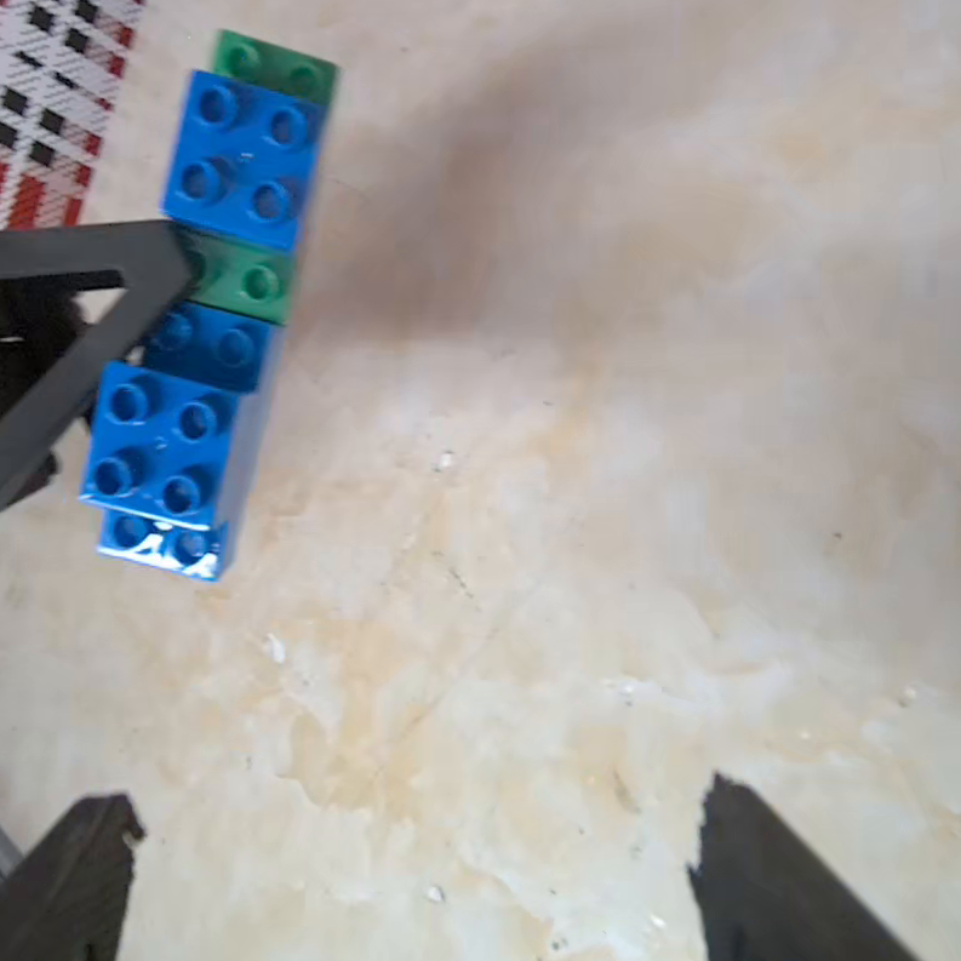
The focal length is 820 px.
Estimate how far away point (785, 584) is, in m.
0.228
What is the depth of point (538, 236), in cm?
33.2
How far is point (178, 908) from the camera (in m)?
0.370
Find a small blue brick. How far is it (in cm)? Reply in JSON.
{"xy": [213, 348], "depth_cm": 20.7}
